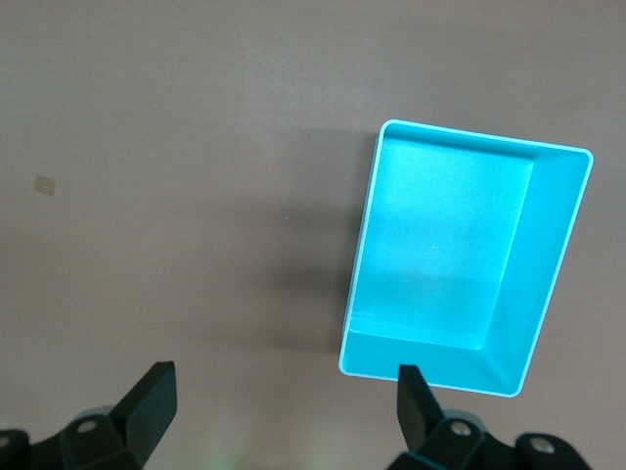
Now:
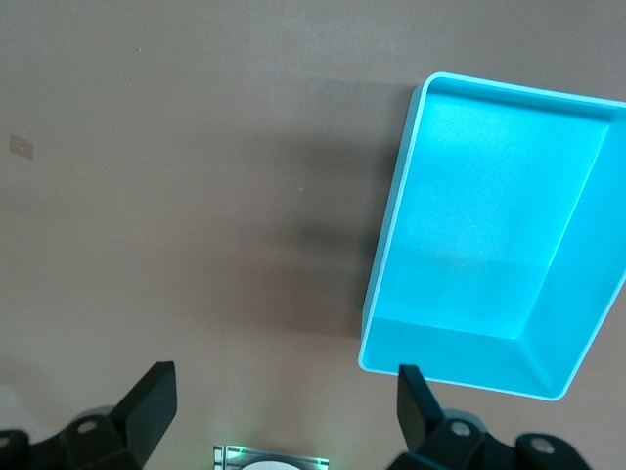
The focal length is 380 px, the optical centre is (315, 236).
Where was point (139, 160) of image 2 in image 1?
[147, 195]
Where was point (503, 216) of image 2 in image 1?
[457, 239]
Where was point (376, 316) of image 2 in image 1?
[353, 331]
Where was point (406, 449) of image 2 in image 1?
on the gripper
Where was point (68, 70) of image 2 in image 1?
[93, 121]
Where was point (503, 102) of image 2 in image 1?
[448, 145]
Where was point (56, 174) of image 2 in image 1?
[73, 209]
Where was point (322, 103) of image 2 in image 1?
[303, 147]
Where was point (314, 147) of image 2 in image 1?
[297, 183]
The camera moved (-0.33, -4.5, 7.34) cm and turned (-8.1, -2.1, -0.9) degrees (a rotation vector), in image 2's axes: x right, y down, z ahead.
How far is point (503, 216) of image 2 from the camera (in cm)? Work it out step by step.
Same point in image 1: (457, 239)
Lens distortion: small
Without the rotation = (457, 239) rotated by (8.1, 2.1, 0.9) degrees = (475, 187)
Parallax in y = 187 - 216 = -29 px
Pixels from centre = 187 - 236 = -49 px
Depth = (focal length · move down - pixels from centre · move ahead) / parallax = (380 · (-4.5) - (-49) · 7.34) / (-29) = (-1710 - (-359.66)) / (-29) = -1350.34 / (-29) = 46.6 cm
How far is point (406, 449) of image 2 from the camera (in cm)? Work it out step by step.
Same point in image 1: it moves with the camera, so can't triangulate
Depth by eye ≈ 61.7 cm
